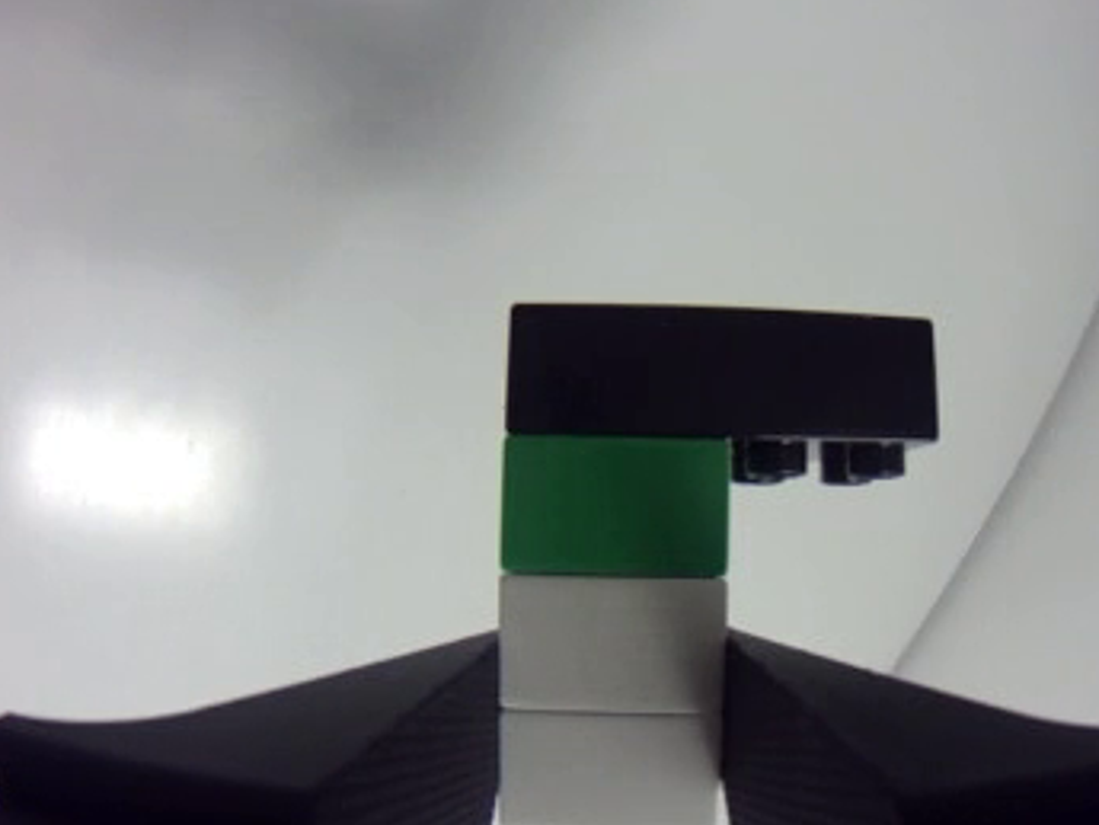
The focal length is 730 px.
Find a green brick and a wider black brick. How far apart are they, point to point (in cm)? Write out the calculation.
Green brick: pixel (618, 510), depth ~ 10.3 cm
Wider black brick: pixel (723, 369), depth ~ 10.3 cm
Offset in the image plane ~ 2.5 cm
Depth offset = 10.3 - 10.3 = 0.0 cm
Total distance = sqrt(offset in the image plane**2 + depth offset**2) = sqrt(2.5**2 + 0.0**2) = 2.5 cm
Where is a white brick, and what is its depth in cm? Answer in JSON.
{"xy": [611, 644], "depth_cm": 10.1}
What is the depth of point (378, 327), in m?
0.19
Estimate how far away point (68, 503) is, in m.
0.15
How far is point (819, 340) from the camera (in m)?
0.10
